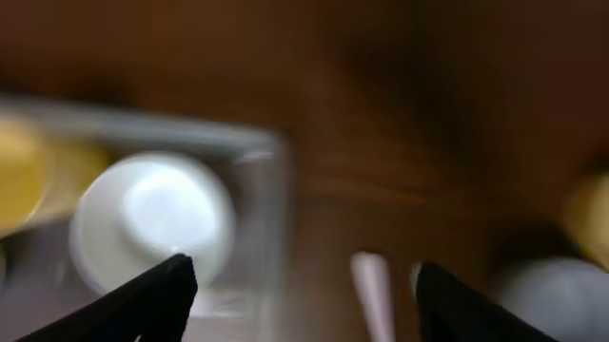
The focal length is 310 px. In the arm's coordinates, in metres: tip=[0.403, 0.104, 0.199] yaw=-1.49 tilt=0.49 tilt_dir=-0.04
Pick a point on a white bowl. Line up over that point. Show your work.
White bowl: at (153, 228)
Spot straight below the gripper: (289, 216)
Gap right in the image: about -0.128 m
Gap up in the image: about -0.010 m
Image right, in the arm's axes = (cos(yaw), sin(yaw)) = (cos(-1.49), sin(-1.49)) = (0.081, -0.997)
Image up, in the arm's axes = (-sin(yaw), cos(yaw)) = (0.997, 0.081)
Move = gap right * image right + gap up * image up = -0.128 * (0.081, -0.997) + (-0.010) * (0.997, 0.081) = (-0.020, 0.127) m
Target = tip + move = (0.403, 0.104) + (-0.020, 0.127) = (0.383, 0.231) m
Distance to move = sqrt((-0.020)^2 + 0.127^2) = 0.129 m
Already lined up (within 0.02 m)? 0.129 >= 0.02, so no
